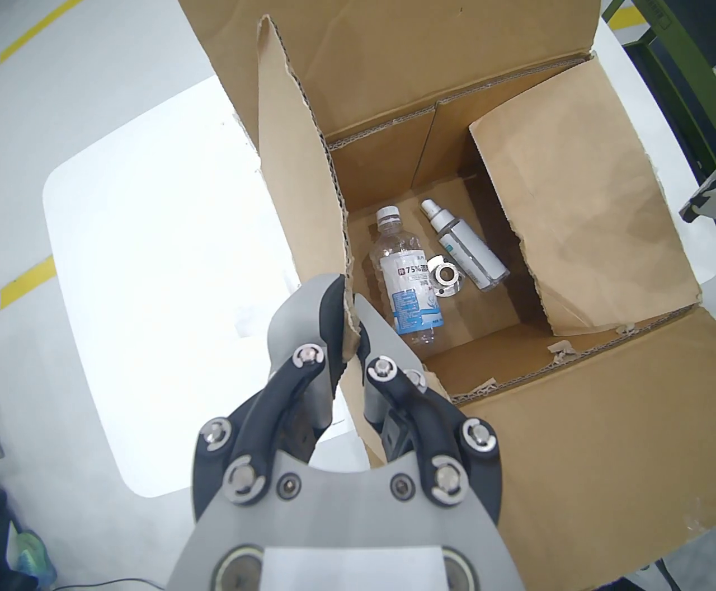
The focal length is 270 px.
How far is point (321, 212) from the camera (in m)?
0.13
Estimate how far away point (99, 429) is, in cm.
43.0
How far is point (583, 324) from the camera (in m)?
0.23
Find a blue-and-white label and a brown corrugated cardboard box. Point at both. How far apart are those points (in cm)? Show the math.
Blue-and-white label: at (411, 294), depth: about 30.8 cm
Brown corrugated cardboard box: at (607, 437), depth: about 16.7 cm
Difference across the image: about 14.3 cm
Depth difference = 30.8 - 16.7 = 14.1 cm
Straight-line distance = sqrt(difference across the image^2 + depth difference^2) = sqrt(14.3^2 + 14.1^2) = 20.1 cm
